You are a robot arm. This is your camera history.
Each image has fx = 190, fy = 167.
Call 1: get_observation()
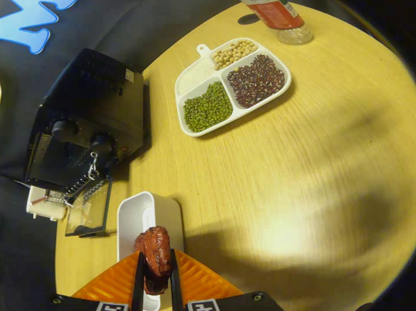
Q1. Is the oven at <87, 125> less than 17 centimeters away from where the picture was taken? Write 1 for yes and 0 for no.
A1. 0

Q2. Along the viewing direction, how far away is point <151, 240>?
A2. About 11.1 centimeters.

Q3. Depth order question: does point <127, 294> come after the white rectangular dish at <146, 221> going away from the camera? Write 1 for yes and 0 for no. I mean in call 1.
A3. 0

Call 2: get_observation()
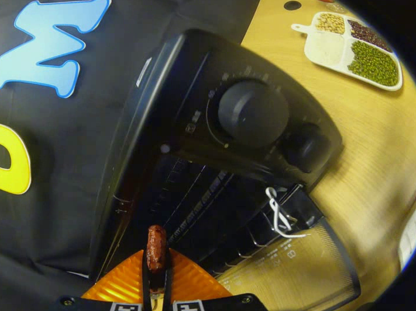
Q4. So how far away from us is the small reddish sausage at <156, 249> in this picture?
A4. About 10.2 centimeters.

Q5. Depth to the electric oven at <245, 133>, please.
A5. About 9.0 centimeters.

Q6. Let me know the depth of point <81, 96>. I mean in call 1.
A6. About 21.2 centimeters.

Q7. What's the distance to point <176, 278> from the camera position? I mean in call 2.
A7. About 8.5 centimeters.

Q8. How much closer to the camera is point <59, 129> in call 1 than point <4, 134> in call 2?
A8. 8.6 centimeters.

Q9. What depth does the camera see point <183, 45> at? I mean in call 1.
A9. About 35.6 centimeters.

